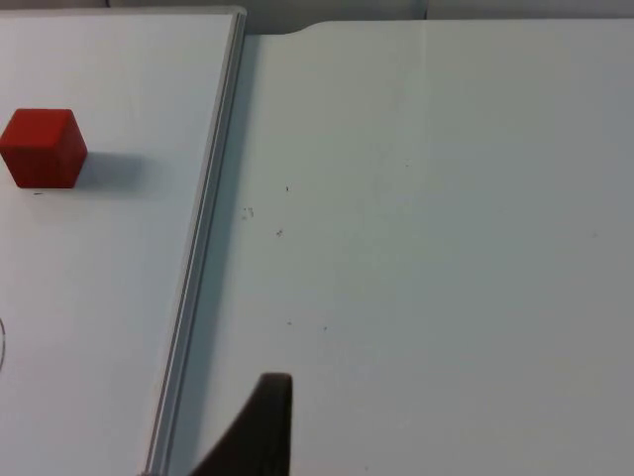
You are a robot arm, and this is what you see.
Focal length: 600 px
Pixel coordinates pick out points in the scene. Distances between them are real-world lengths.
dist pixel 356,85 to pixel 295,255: 241 mm
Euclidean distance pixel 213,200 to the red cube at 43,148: 143 mm
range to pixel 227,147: 586 mm
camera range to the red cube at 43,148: 502 mm
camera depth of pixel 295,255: 496 mm
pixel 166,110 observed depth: 611 mm
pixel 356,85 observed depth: 644 mm
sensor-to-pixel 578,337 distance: 438 mm
